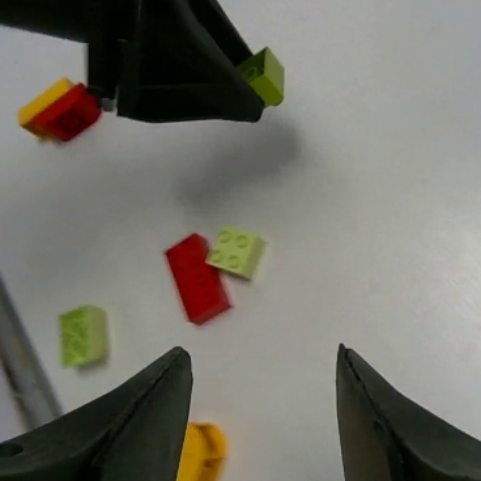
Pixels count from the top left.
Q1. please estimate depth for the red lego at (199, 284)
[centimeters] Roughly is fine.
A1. I'd say 38 centimeters.

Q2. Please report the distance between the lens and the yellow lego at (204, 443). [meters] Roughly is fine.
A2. It's about 0.34 meters away.

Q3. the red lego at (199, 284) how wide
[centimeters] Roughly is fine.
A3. Just about 3 centimeters.

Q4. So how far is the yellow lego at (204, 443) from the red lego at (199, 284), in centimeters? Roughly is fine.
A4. I'd say 12 centimeters.

